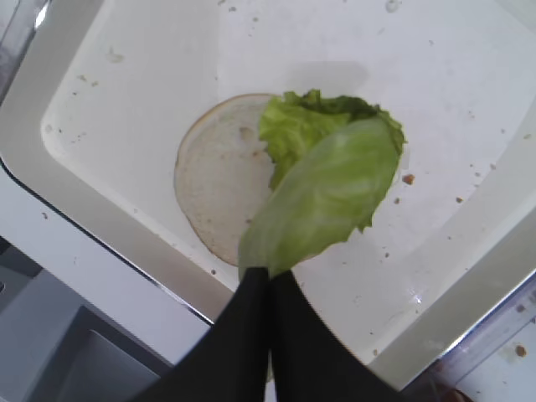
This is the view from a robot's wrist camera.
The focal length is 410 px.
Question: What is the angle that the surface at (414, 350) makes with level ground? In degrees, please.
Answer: ~73°

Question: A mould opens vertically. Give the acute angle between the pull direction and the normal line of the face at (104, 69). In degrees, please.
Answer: ~0°

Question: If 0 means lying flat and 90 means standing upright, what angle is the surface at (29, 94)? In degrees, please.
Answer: ~77°

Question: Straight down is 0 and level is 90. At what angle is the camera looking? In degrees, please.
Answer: ~21°

